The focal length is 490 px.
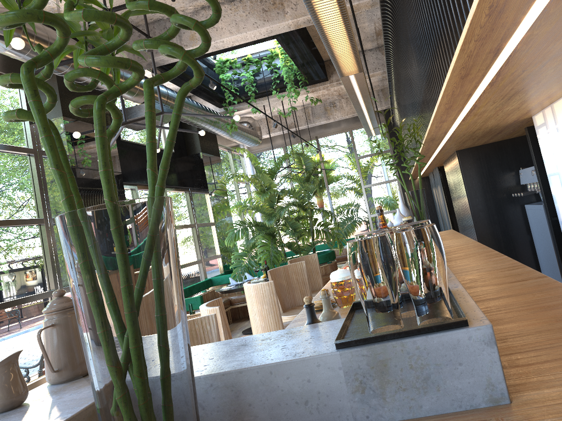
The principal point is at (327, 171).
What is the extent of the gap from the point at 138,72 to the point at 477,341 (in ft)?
2.63

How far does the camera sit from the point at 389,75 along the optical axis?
7693mm

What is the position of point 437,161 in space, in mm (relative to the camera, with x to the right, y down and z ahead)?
(1854, -162, 8237)

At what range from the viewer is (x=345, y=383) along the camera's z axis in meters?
0.98

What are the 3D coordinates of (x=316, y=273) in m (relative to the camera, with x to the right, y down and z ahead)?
(-0.12, 1.16, 5.54)

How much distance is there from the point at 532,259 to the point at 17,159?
254 inches

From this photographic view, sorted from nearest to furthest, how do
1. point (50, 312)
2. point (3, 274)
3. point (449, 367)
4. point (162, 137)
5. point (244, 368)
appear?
point (449, 367)
point (244, 368)
point (50, 312)
point (3, 274)
point (162, 137)

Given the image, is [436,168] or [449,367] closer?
[449,367]

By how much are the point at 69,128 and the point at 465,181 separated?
509 cm

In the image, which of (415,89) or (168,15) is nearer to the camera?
(168,15)

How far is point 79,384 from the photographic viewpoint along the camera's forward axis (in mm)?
1189

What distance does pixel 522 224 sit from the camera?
662 cm

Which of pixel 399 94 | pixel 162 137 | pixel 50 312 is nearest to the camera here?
pixel 50 312

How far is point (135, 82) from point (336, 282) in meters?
1.60

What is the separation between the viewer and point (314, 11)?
200 cm

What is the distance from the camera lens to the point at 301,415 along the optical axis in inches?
38.9

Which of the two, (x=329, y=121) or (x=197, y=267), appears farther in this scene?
(x=329, y=121)

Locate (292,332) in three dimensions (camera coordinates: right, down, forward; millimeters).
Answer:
(-90, 416, 1259)

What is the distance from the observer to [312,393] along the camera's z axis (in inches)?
38.9

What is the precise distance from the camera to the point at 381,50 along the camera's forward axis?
9203mm

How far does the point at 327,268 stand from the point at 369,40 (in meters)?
4.27

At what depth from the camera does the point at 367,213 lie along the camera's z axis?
13203 millimetres

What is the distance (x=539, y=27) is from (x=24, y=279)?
5.42m
